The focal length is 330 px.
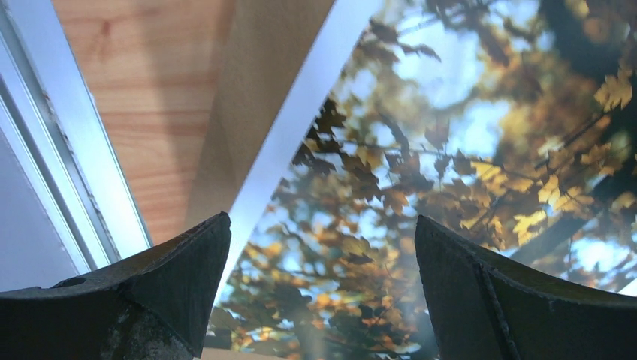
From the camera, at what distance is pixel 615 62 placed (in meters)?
0.16

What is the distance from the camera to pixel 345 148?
16.7 centimetres

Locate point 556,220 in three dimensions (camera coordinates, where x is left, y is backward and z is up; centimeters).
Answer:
(-14.5, -20.2, -2.3)

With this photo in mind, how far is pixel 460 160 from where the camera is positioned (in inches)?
6.91

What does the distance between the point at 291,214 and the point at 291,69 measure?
0.256 ft

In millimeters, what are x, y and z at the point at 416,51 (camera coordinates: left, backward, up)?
(-42, -147, 60)

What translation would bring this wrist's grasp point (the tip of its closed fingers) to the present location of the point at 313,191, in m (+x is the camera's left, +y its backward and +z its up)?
(0.004, -0.028, 0.013)

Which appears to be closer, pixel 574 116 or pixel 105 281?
pixel 105 281

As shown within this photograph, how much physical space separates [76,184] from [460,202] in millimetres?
222

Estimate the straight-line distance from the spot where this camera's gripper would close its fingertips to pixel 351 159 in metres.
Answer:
0.04

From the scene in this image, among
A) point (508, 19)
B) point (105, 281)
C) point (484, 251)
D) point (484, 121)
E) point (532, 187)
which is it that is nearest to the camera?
point (105, 281)

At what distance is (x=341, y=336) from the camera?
0.23 metres

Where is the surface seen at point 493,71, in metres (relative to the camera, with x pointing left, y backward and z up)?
(-0.081, -0.154, 0.053)

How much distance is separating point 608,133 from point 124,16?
0.817 feet

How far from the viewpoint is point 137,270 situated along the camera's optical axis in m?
0.08

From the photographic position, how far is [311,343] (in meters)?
0.24

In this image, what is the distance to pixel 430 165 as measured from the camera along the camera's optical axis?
176 mm

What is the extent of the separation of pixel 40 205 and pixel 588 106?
1.040 feet

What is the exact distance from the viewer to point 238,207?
0.18 meters

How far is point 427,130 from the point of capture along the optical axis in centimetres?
16.6

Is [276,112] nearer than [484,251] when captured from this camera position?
No

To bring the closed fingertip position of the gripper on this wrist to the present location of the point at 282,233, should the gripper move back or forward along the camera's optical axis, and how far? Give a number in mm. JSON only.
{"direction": "forward", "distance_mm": 40}

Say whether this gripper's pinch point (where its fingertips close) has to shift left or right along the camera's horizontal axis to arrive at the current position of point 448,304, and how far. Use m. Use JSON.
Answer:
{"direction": "right", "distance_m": 0.043}

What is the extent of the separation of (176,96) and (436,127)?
13.0cm

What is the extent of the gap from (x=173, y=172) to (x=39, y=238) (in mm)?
115

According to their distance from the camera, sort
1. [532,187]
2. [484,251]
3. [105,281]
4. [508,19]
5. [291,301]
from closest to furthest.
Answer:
[105,281], [484,251], [508,19], [532,187], [291,301]

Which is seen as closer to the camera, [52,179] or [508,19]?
[508,19]
